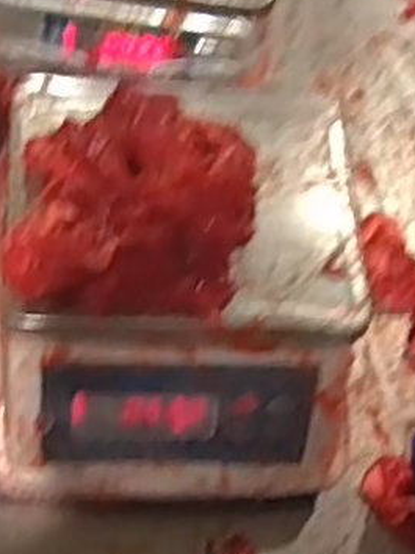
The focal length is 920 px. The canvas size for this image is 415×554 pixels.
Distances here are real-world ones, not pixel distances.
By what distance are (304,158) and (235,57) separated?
18.2 centimetres

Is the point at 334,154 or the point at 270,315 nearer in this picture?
the point at 270,315

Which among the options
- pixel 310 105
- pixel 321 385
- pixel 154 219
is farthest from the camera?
pixel 310 105

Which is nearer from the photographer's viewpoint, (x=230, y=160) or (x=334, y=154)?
(x=230, y=160)

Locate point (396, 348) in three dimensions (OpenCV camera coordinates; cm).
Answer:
(13.8, 5.3, 68.4)

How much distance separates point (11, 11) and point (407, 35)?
0.35 metres

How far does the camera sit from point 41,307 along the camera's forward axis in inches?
19.34

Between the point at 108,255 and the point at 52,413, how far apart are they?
11.9 centimetres

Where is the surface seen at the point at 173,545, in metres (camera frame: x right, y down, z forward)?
(-0.022, 0.174, 0.589)

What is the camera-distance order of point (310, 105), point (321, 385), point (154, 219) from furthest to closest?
point (310, 105) → point (321, 385) → point (154, 219)

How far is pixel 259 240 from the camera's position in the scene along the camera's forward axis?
21.51 inches

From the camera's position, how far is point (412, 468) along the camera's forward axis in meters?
0.61

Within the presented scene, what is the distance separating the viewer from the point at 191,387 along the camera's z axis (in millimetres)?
546

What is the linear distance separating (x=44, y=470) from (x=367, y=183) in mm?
364

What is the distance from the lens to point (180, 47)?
0.72 metres

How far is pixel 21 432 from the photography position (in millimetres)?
543

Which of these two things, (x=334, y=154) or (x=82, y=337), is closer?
(x=82, y=337)

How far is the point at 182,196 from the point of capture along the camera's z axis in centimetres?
48.7

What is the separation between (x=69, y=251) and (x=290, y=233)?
139 millimetres

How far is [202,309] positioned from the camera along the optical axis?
19.89 inches

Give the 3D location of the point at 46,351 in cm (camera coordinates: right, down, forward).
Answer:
(-9.2, 4.2, 51.8)

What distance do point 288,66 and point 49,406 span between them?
1.333 ft

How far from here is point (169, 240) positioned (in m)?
0.49
